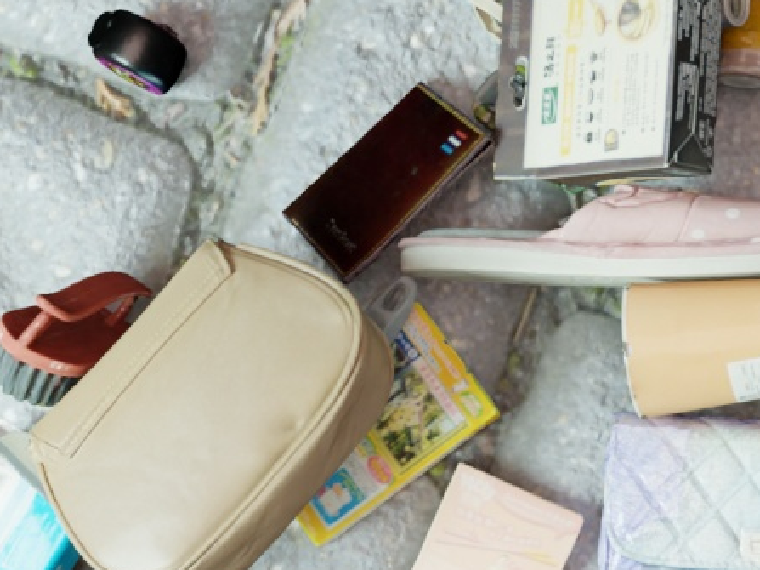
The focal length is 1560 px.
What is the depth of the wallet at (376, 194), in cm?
94.8
